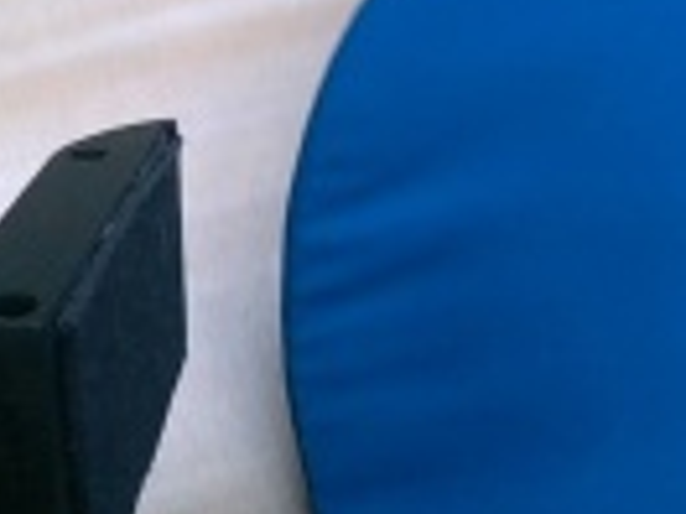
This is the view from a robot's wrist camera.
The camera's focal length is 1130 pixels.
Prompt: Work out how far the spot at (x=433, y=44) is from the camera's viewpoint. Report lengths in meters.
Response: ~0.128 m

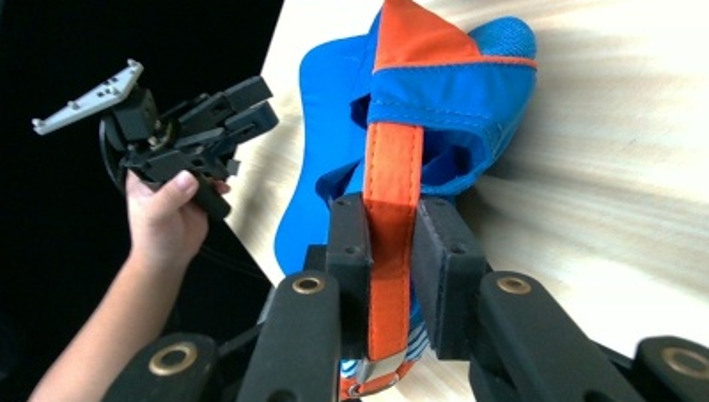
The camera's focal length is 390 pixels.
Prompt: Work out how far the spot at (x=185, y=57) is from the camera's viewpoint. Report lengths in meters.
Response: ~1.069 m

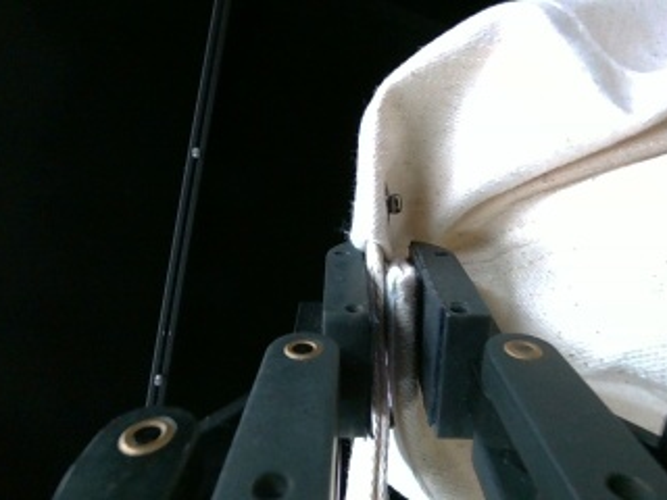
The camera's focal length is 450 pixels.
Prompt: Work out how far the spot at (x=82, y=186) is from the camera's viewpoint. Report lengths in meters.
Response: ~1.042 m

